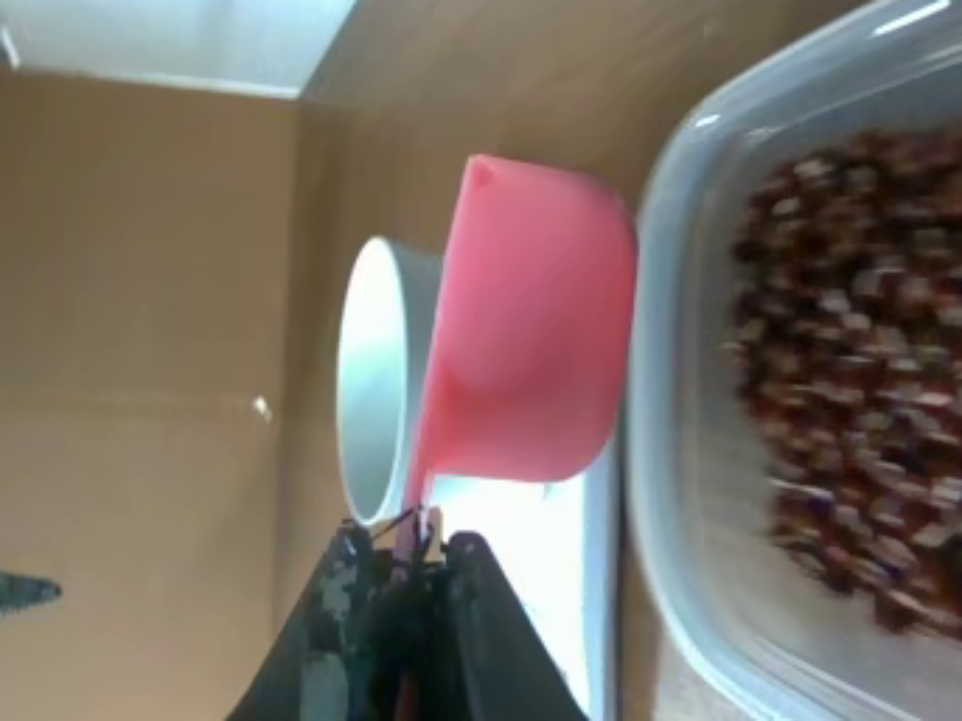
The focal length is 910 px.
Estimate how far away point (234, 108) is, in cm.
124.8
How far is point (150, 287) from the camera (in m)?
1.183
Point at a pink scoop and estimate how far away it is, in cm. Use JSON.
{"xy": [537, 276], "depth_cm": 12.1}
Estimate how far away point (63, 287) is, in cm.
115.2
